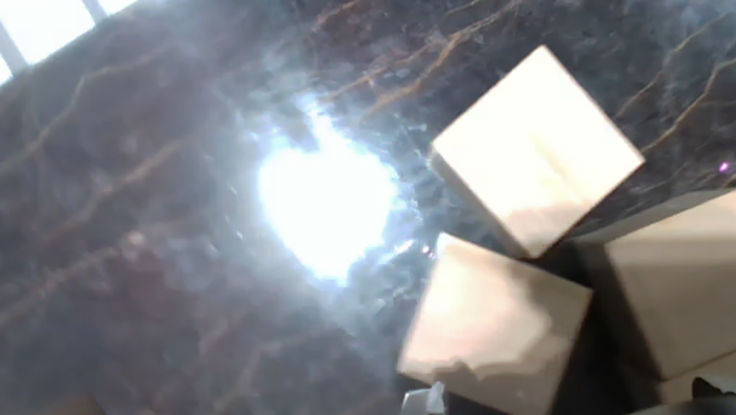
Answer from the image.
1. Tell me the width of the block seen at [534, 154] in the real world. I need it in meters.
roughly 0.061 meters
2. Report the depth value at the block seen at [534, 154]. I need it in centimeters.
Its depth is about 25.3 centimeters.
